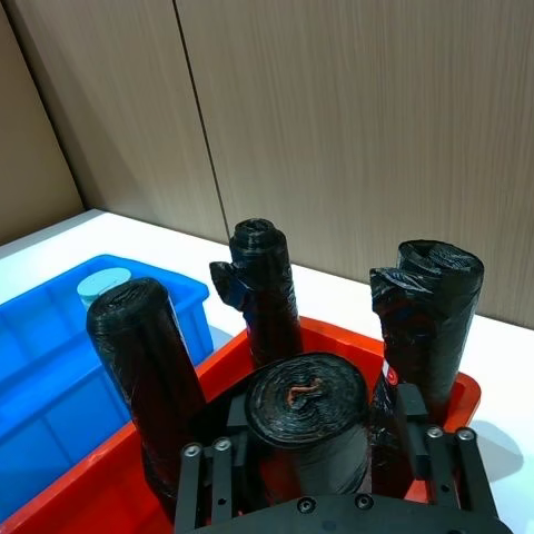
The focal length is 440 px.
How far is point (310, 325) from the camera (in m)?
0.346
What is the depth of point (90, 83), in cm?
66.9
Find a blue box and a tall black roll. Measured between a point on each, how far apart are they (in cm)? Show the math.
Blue box: at (42, 403), depth ≈ 30.0 cm
Tall black roll: at (255, 284), depth ≈ 28.6 cm
Offset across the image ≈ 17.1 cm
Depth offset = 30.0 − 28.6 = 1.4 cm
Total distance = √(offset across the image² + depth offset²) = √(17.1² + 1.4²) = 17.2 cm
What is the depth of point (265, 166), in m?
0.534
